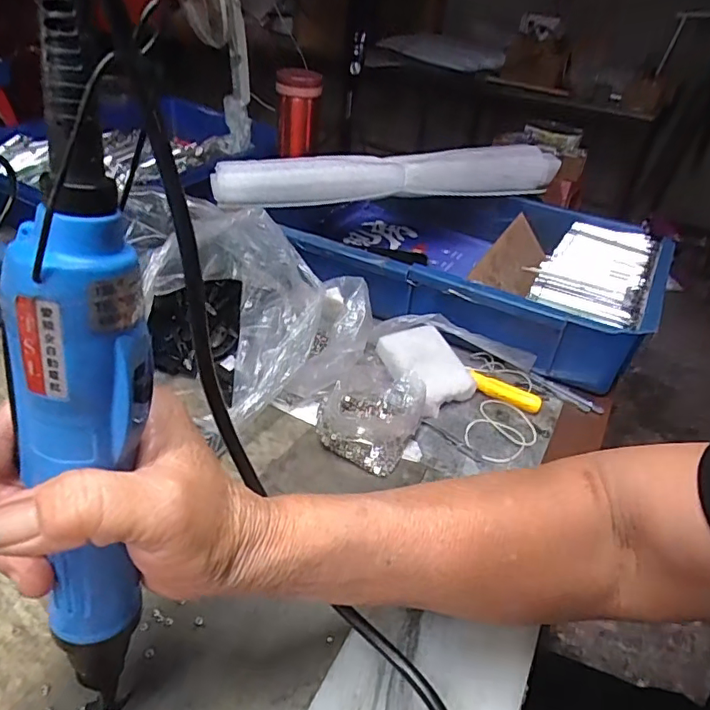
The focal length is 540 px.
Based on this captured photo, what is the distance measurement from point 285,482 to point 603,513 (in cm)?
21.6

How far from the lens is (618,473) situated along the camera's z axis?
0.261m

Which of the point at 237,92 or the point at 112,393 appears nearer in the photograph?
the point at 112,393

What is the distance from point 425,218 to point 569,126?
96.6cm

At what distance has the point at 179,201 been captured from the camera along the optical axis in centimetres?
20.3

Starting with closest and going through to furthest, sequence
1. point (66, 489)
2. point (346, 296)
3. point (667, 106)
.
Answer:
point (66, 489)
point (346, 296)
point (667, 106)

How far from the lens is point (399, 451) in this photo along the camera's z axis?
1.375 feet

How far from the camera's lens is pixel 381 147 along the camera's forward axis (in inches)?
89.12

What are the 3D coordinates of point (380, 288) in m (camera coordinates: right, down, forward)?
(0.025, -0.065, 0.531)

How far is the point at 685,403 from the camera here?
56.35 inches

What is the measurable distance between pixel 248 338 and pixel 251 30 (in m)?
1.580

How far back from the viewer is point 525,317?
0.474 meters

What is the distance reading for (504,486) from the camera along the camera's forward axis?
26.3 centimetres

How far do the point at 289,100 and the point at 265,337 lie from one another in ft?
1.195

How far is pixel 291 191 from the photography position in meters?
0.585

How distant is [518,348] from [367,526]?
0.315 metres

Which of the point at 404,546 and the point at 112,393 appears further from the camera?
the point at 404,546

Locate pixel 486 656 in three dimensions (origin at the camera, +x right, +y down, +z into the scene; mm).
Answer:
(72, 164, 294)

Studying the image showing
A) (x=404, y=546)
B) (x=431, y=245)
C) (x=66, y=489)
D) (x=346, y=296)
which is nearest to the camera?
(x=66, y=489)

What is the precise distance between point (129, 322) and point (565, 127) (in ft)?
5.089

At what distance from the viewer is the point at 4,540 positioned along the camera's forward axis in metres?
0.157

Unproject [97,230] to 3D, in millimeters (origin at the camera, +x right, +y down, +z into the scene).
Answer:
(-69, -33, 144)

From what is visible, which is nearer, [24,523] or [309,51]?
[24,523]
